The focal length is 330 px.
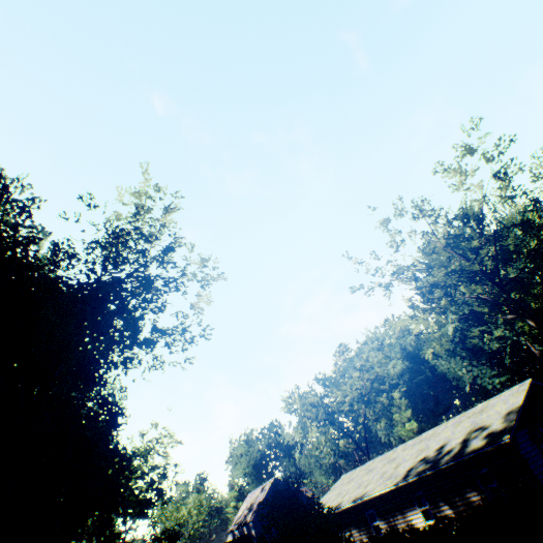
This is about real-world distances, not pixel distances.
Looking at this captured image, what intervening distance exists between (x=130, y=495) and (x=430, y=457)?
44.7 metres

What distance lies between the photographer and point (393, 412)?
70.9 m

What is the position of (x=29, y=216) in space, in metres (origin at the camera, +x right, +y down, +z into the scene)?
(-14.73, -3.27, 21.61)

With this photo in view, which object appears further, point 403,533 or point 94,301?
point 94,301

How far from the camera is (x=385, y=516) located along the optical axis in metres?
21.6

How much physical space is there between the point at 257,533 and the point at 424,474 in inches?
1555

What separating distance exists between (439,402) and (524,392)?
64.9 meters

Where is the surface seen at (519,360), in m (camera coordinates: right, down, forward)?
(41.52, 14.95, 51.75)

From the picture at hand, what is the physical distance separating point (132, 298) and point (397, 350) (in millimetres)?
64963

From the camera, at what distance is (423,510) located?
21.7m

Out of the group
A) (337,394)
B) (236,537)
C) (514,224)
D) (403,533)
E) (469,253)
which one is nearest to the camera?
(403,533)

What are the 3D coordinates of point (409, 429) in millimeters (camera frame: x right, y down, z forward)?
(27946, 32193, 63708)

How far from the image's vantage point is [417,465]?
1970cm

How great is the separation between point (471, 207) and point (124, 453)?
139ft

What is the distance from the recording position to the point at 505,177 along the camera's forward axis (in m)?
26.1

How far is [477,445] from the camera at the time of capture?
16146mm

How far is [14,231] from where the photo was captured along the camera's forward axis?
21.5 m

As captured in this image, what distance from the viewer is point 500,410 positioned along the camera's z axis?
18101 millimetres

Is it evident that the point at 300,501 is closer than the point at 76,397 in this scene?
Yes

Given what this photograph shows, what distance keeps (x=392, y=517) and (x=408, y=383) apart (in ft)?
182

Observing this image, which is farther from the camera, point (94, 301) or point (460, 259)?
point (460, 259)

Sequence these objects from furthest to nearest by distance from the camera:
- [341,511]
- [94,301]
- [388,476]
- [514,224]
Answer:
[514,224] > [341,511] > [388,476] > [94,301]

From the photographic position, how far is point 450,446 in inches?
734
